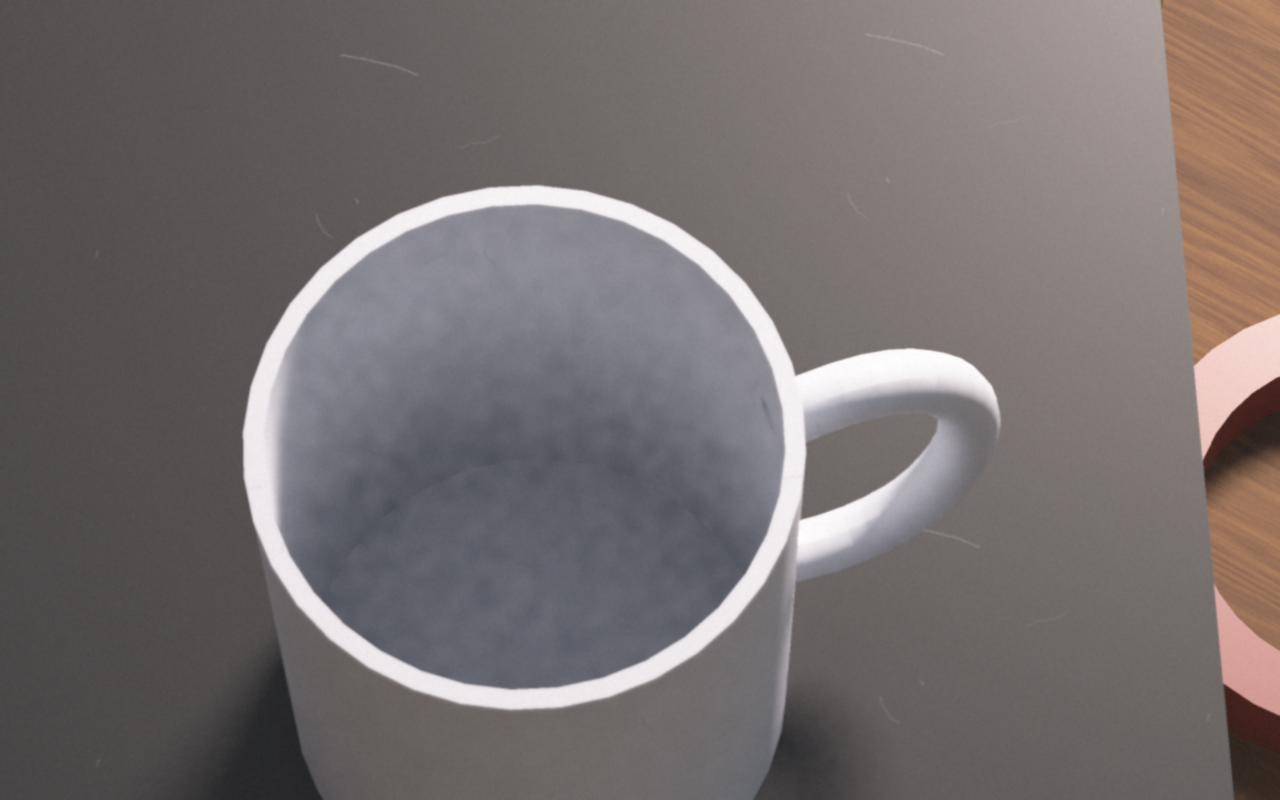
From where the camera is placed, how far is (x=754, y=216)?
87.8 centimetres

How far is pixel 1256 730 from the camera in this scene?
1096 millimetres

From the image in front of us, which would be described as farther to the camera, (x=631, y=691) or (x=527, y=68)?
(x=527, y=68)

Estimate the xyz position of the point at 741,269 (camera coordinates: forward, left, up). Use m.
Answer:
(0.875, -0.018, 0.023)

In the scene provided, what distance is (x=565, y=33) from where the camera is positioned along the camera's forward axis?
892 millimetres

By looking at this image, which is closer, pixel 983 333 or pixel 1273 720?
pixel 983 333

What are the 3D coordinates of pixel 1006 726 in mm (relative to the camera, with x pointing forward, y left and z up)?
(842, -63, -56)

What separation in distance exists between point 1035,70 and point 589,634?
136 mm

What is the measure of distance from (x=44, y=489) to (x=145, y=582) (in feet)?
0.08

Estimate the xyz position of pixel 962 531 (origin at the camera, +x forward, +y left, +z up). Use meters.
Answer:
(0.856, -0.056, -0.023)

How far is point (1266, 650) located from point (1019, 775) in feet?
0.85

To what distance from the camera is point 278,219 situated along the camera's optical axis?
0.88 meters

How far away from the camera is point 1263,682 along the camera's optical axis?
108.4cm

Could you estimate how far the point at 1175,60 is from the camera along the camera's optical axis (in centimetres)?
116.7

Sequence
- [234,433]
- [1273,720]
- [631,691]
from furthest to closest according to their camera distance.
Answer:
1. [1273,720]
2. [234,433]
3. [631,691]

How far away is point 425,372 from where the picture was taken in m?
0.81

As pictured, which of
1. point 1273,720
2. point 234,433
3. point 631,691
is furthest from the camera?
point 1273,720

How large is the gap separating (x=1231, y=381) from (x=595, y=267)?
363 mm

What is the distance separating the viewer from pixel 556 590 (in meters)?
0.85

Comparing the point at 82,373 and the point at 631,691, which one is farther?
the point at 82,373

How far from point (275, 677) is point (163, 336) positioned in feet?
0.22

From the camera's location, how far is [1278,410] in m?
1.13

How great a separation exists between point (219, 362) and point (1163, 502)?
0.17 meters
